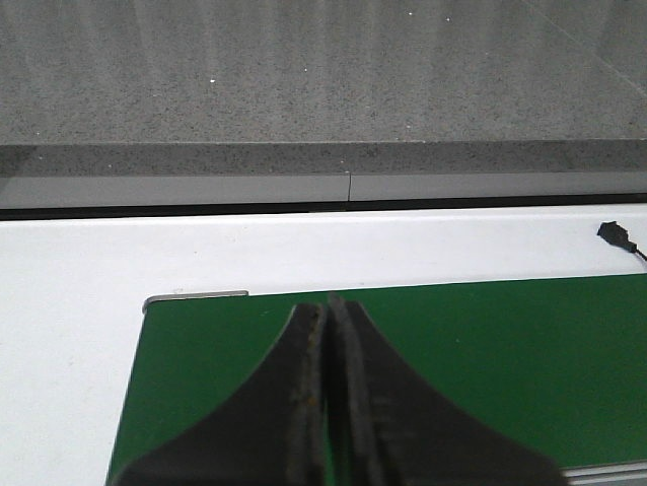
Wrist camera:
> Depth of the spot at pixel (365, 292) from the viewer?
(a) 67cm (b) 24cm (c) 40cm
c
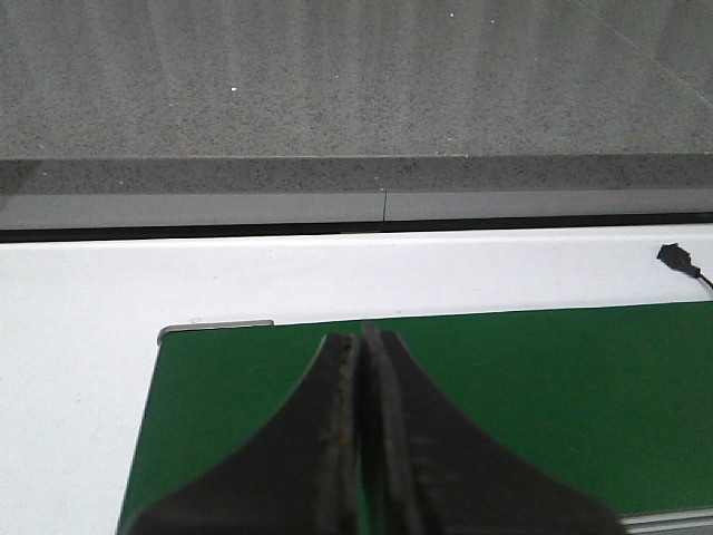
> Depth of the spot at pixel (396, 60) from the viewer?
(a) 71cm (b) 48cm
a
